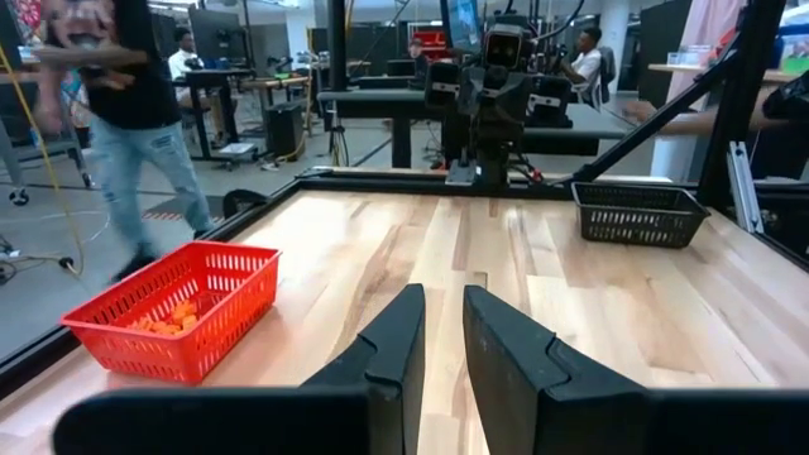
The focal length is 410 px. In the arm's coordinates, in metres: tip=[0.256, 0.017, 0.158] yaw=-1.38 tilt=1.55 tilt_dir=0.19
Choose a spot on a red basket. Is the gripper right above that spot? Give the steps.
Red basket: pixel (220, 276)
Where the gripper would land: below the picture
Offset right in the picture ≈ -0.210 m
Offset up in the picture ≈ 0.288 m
Picture right, in the arm's axes = (cos(yaw), sin(yaw)) = (cos(-1.38), sin(-1.38)) = (0.190, -0.982)
Picture up, in the arm's axes = (-sin(yaw), cos(yaw)) = (0.982, 0.190)
Move = offset right · picture right + offset up · picture up = -0.210 · (0.190, -0.982) + 0.288 · (0.982, 0.190) = (0.243, 0.261) m
Target = tip + move = (0.256, 0.017) + (0.243, 0.261) = (0.499, 0.278) m
Length of the move = √(0.243² + 0.261²) = 0.357 m
Lined up (within 0.02 m)? 0.357 ≥ 0.02, so no
